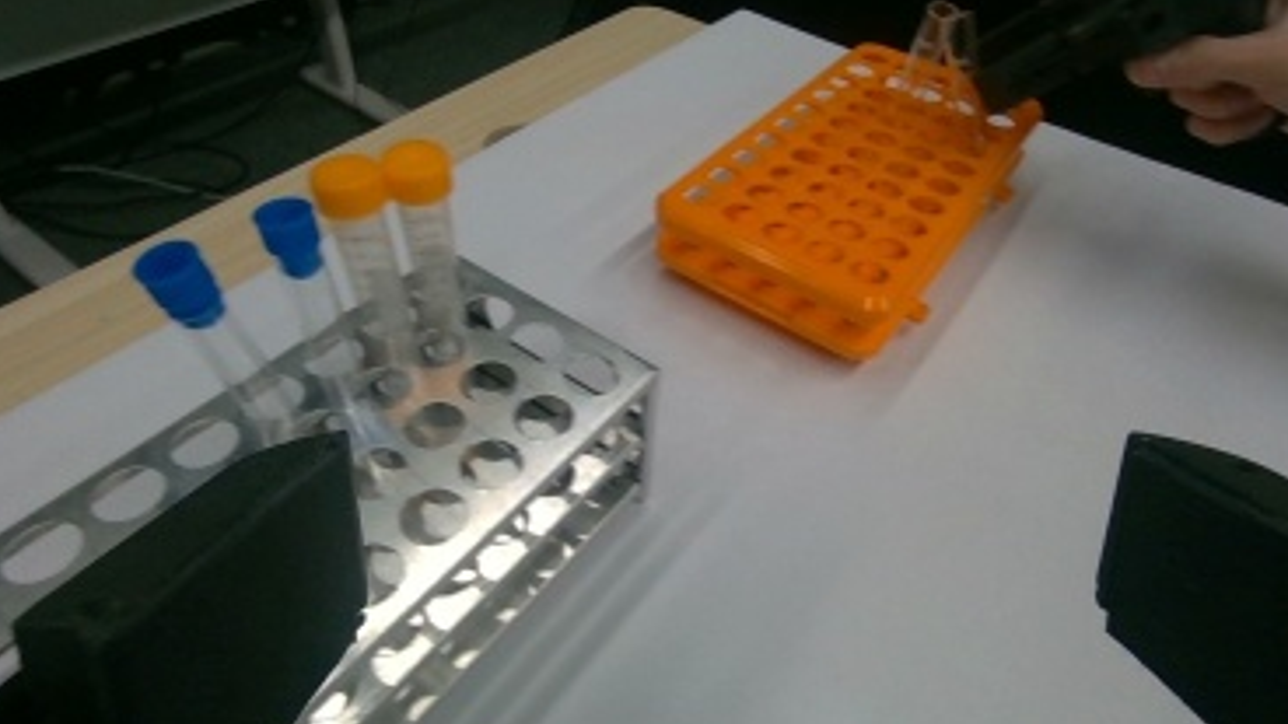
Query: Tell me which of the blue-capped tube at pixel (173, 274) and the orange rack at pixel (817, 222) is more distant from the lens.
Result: the orange rack
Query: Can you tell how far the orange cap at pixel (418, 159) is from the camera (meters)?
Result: about 0.231 m
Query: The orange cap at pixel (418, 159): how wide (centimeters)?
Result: about 1.8 cm
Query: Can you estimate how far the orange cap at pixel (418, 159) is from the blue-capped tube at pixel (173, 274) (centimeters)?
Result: about 7.7 cm
